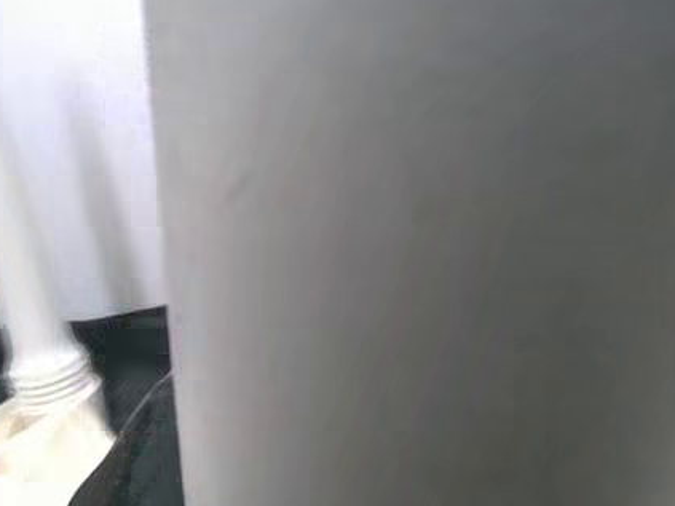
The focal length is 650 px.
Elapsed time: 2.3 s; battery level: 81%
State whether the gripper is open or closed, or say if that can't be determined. Can't be determined
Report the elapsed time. The elapsed time is 2.3 s.
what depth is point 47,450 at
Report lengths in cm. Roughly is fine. about 39 centimetres
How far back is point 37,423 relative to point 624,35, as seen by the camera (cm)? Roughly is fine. about 36 centimetres
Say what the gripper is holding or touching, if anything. No gripper can be clearly made out, so it isn't possible to tell whether it is holding or touching anything.
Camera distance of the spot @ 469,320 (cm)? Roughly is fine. about 5 centimetres
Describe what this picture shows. A blurry close-up of a plain grey surface fills most of the view, with a white post-like shape with a ringed base, a pale background and a dark area on the left.
